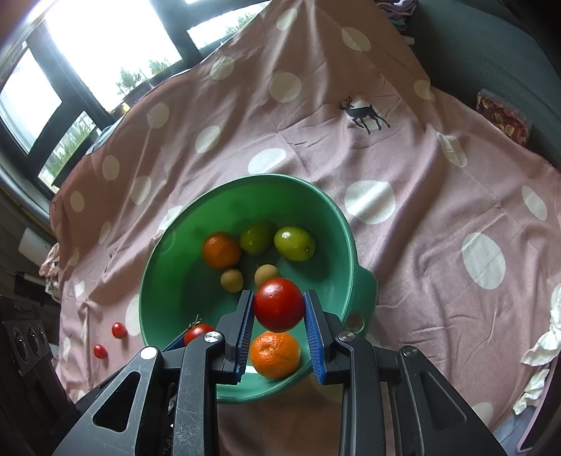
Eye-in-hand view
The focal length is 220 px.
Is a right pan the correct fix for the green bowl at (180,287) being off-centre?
no
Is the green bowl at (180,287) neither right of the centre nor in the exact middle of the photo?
yes
